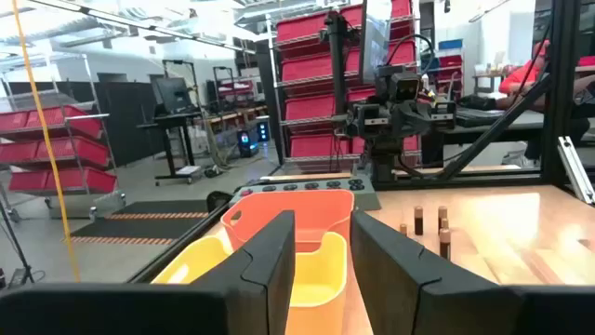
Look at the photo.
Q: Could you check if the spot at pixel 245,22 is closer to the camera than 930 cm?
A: Yes.
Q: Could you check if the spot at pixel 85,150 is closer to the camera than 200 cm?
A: No.
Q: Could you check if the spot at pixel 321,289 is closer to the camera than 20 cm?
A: No.
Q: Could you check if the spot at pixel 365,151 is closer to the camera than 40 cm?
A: No.
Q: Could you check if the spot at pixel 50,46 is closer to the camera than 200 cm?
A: No.
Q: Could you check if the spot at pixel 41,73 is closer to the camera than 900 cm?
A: Yes.
